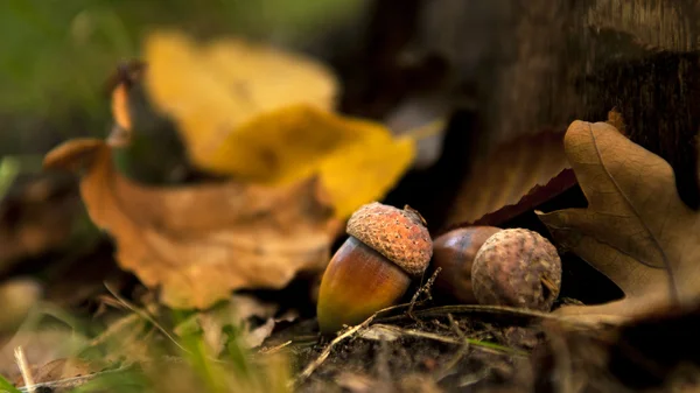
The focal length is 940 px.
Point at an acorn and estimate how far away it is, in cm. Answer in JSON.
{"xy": [372, 265], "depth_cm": 17.9}
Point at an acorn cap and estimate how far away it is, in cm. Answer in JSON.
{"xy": [393, 234], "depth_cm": 17.7}
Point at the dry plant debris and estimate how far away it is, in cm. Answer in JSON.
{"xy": [202, 229], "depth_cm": 25.8}
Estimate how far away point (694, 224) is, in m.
0.164
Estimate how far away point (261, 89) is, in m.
0.324
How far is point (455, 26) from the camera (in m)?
0.318
